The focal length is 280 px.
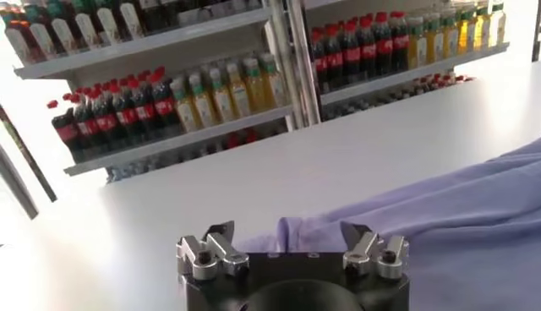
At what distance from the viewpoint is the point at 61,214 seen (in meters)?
0.484

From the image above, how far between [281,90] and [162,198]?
74.3 centimetres

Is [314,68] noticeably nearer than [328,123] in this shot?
No

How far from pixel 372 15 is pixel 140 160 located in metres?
1.246

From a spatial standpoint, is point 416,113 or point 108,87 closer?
point 416,113

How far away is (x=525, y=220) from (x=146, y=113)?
1.068 meters

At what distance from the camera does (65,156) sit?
1072 mm

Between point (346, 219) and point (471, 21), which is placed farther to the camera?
point (471, 21)

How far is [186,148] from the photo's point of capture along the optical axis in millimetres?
1331

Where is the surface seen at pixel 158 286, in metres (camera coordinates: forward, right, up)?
(0.280, -0.116, -0.130)

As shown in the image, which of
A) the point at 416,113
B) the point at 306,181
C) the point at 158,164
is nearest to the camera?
the point at 306,181

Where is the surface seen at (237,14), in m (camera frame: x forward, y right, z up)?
(0.971, -0.126, 0.504)

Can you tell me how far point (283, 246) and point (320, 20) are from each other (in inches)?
51.50

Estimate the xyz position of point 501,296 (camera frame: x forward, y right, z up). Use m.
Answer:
(0.196, 0.163, -0.098)

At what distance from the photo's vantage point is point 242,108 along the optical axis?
1.087 meters

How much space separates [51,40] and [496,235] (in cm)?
125.7

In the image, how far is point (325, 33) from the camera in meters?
1.086

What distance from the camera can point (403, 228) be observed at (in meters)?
0.263

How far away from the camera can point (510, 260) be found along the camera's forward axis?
21.7cm

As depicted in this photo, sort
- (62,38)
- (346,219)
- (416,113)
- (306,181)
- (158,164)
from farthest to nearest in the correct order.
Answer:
1. (158,164)
2. (62,38)
3. (416,113)
4. (306,181)
5. (346,219)

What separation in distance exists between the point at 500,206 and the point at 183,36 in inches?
39.42

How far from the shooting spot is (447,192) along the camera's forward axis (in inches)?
11.60

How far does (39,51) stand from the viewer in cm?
93.9
